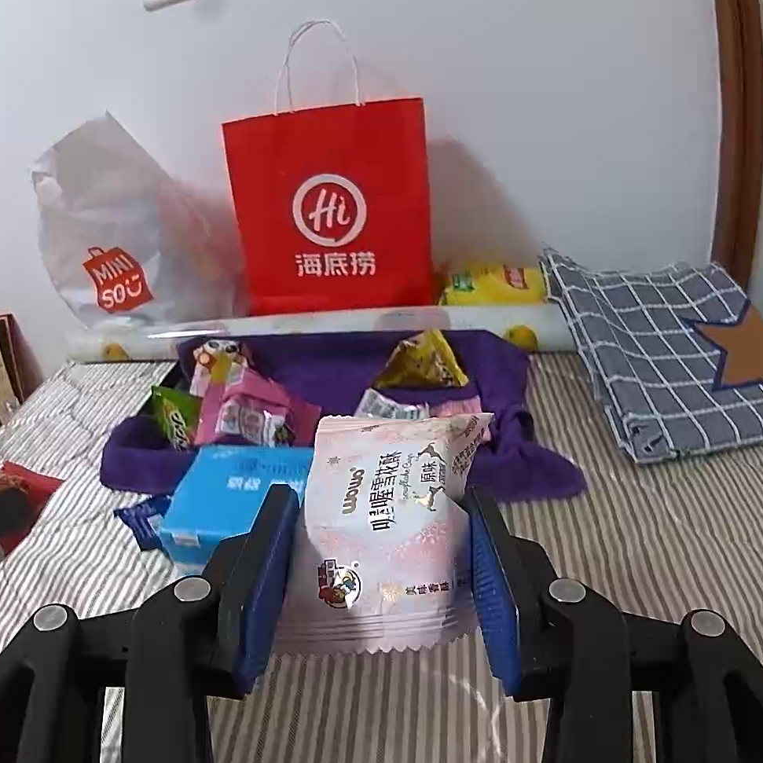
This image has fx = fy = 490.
> If I drag the pink snack packet seen at column 380, row 552 straight away from the blue tissue pack seen at column 214, row 505, which way does it move in the image, right or left?
right
> Sweeping your gaze from the left side of the picture, which of the blue tissue pack seen at column 214, row 505 or the pink snack packet seen at column 380, row 552 would you notice earlier?
the blue tissue pack
